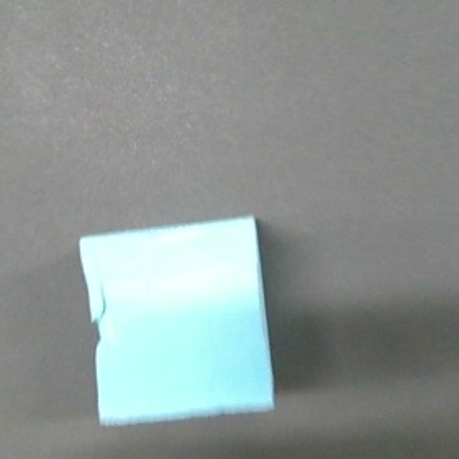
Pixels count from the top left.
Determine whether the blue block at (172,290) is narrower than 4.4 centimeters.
No.
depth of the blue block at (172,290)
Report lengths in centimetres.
21.0
